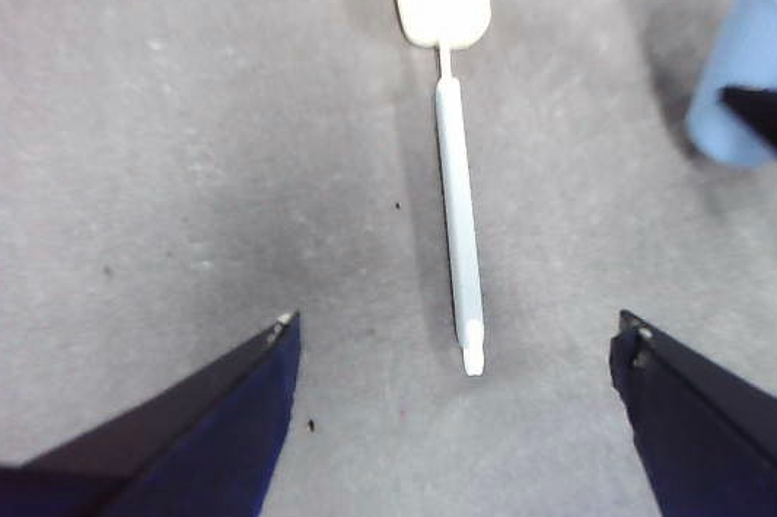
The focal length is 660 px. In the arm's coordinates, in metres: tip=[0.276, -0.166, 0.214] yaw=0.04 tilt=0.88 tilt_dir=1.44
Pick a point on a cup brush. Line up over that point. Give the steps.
Cup brush: pixel (448, 128)
Where the gripper would land: (375, 470)
Gap right in the picture ≈ 0.029 m
Gap up in the picture ≈ 0.174 m
Picture right, in the arm's axes = (cos(yaw), sin(yaw)) = (cos(0.04), sin(0.04)) = (0.999, 0.040)
Picture up, in the arm's axes = (-sin(yaw), cos(yaw)) = (-0.040, 0.999)
Move = gap right * picture right + gap up * picture up = 0.029 * (0.999, 0.040) + 0.174 * (-0.040, 0.999) = (0.022, 0.175) m
Target = tip + move = (0.276, -0.166) + (0.022, 0.175) = (0.298, 0.009) m
Distance to move = sqrt(0.022^2 + 0.175^2) = 0.176 m
Lined up to begin with (within 0.02 m)? 0.176 >= 0.02, so no
